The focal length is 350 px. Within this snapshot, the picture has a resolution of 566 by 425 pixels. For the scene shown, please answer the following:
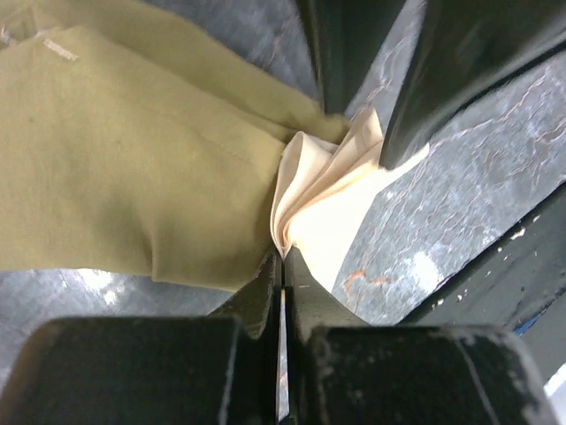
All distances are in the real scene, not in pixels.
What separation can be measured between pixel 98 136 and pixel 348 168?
95 mm

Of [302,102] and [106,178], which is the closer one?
[106,178]

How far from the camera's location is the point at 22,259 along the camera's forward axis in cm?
11.8

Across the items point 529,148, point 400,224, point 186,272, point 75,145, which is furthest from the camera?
point 529,148

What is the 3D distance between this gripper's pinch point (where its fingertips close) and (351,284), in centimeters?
4.6

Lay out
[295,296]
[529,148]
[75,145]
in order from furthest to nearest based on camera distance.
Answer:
[529,148] → [75,145] → [295,296]

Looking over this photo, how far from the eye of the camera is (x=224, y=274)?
14.3 centimetres

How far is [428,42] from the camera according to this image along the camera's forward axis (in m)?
0.068

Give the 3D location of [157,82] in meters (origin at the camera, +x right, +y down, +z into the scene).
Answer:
(-0.046, -0.046, 0.122)

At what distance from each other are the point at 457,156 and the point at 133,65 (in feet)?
0.547

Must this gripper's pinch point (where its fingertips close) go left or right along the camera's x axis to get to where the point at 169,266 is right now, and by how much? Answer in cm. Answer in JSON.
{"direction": "left", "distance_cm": 4.4}

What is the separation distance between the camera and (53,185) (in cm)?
11.5

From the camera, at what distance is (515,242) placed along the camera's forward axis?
8.56 inches

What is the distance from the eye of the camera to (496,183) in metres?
0.207

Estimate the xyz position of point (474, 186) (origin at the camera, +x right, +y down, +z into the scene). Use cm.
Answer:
(10.8, -1.6, 20.0)

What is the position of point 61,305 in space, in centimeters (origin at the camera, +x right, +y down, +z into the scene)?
(-8.5, 3.4, 12.8)

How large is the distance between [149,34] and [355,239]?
123 millimetres

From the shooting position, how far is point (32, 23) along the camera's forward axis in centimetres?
10.8

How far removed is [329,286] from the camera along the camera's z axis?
0.536 ft

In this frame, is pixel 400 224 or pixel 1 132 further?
pixel 400 224

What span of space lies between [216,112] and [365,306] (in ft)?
0.395

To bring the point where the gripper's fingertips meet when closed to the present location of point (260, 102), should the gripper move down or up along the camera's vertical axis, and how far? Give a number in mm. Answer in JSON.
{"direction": "up", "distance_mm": 64}

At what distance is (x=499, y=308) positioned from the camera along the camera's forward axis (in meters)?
0.218

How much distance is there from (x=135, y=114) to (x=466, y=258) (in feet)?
0.622

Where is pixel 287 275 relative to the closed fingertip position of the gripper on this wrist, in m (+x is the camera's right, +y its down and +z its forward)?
(0.002, 0.002, -0.036)

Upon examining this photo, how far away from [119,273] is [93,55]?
78 mm

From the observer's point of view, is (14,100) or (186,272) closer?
(14,100)
